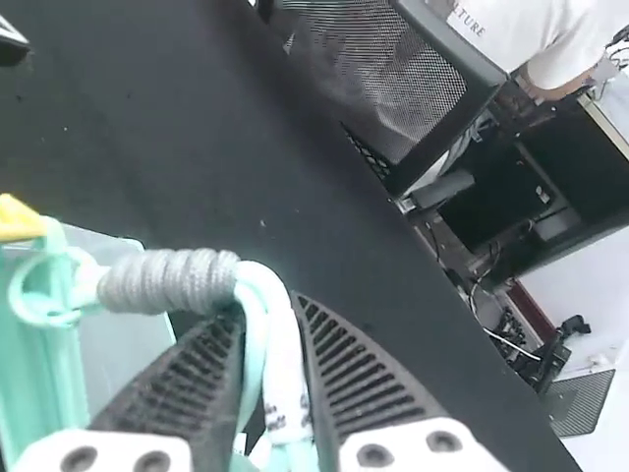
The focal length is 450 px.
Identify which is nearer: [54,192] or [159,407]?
[159,407]

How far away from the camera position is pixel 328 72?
0.693 meters

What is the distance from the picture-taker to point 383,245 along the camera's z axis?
0.507 m

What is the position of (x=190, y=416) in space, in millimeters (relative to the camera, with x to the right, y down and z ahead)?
(-23, 35, 85)

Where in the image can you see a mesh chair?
(383, 59)

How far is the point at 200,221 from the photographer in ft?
1.330

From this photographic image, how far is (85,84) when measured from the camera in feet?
1.374

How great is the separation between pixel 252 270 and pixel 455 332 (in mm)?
429

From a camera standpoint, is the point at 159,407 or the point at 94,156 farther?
the point at 94,156

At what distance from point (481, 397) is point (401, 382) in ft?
1.413

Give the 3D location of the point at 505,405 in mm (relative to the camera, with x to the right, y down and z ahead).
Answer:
(209, 187, 476)

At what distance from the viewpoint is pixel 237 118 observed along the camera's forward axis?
0.493 metres

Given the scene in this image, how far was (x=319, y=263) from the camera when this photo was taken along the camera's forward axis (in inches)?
17.68

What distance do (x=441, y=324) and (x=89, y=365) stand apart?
1.141 feet

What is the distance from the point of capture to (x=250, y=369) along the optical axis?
0.354ft

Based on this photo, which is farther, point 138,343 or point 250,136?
point 250,136

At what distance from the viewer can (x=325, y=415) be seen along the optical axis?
8.6 centimetres

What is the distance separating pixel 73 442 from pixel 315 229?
1.313 feet
